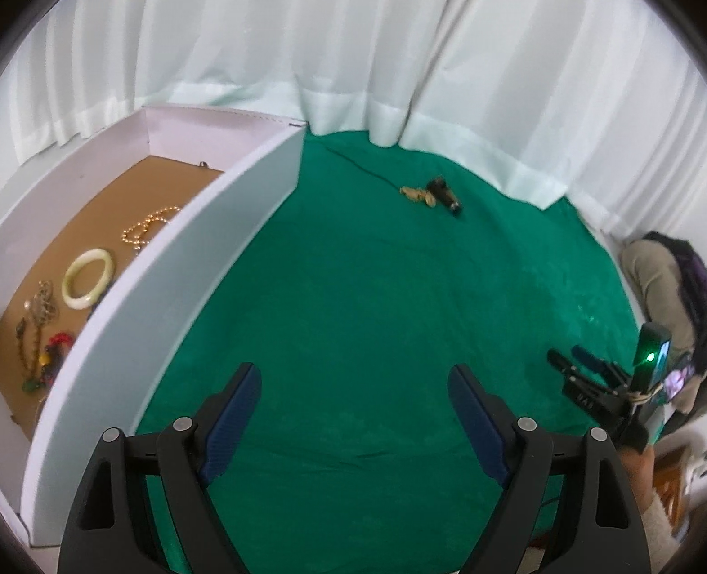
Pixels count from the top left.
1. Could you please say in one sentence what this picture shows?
A gripper's two dark fingers reach over a green cloth, beside a white-walled box with a brown base that holds jewellery such as a pale bangle and beads.
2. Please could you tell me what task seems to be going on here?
Handling jewellery with grippers
3. Which one is closer to the lens, the white box at (212, 247) or the green cloth at (355, 310), in this image?
the white box
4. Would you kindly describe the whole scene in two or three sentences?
A green cloth covers the work surface, with a white curtain hanging behind it and a white-walled box of jewellery on the left. A few small items lie at the far side of the cloth, and two dark gripper fingers with bluish pads come in from the bottom. At the right, a hand holds another dark device with a small green light.
5. Does the gap between the lens and point (365, 195) exceed 20 cm? Return a boolean.
true
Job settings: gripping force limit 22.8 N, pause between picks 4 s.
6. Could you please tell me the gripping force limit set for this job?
22.8 N
